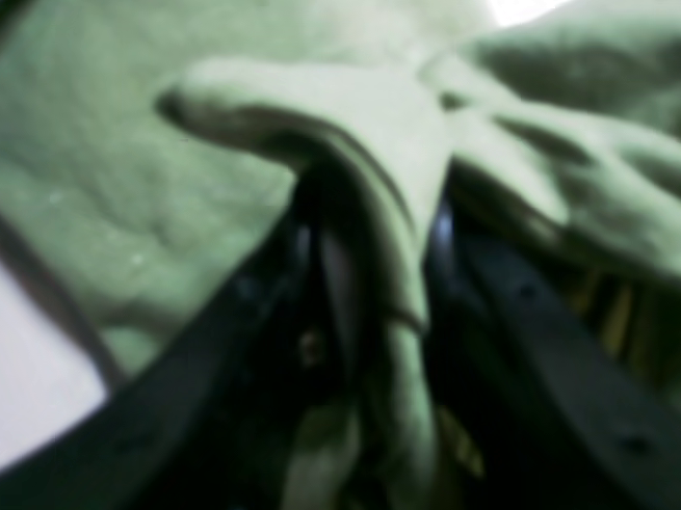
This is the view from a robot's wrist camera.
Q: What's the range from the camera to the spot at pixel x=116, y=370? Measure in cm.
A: 16.5 centimeters, roughly.
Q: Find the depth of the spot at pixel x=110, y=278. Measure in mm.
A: 155 millimeters, roughly.
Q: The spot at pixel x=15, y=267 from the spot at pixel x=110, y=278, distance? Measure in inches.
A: I'd say 1.3 inches.
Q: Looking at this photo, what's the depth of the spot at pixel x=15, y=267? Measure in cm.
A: Close to 16.7 centimeters.
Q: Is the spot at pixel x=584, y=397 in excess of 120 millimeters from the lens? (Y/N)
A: N.
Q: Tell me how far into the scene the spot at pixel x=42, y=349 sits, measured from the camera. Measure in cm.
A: I'd estimate 16.7 centimeters.
